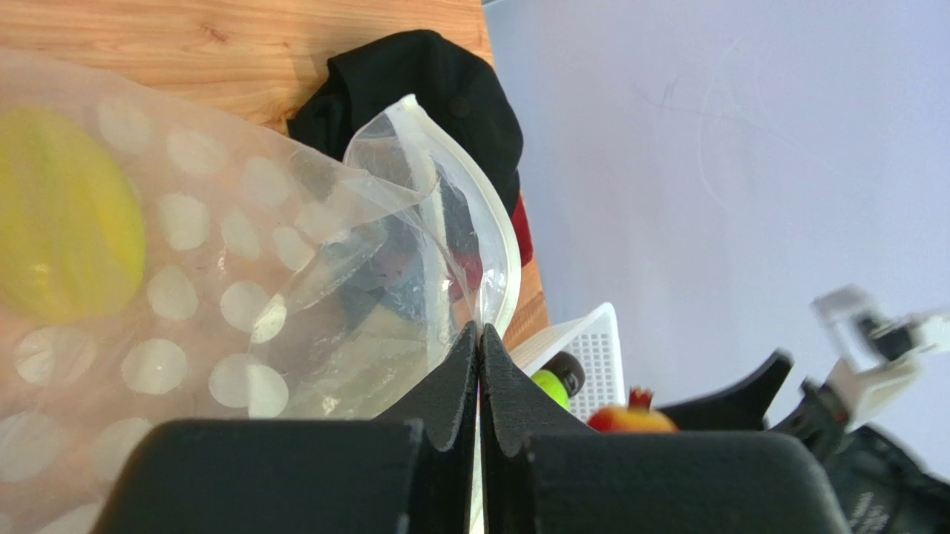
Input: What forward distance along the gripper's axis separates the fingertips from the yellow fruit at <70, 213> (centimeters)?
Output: 9.0
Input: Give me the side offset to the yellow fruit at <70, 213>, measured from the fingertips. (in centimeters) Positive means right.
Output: -20.4
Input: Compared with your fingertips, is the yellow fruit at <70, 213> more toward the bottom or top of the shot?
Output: top
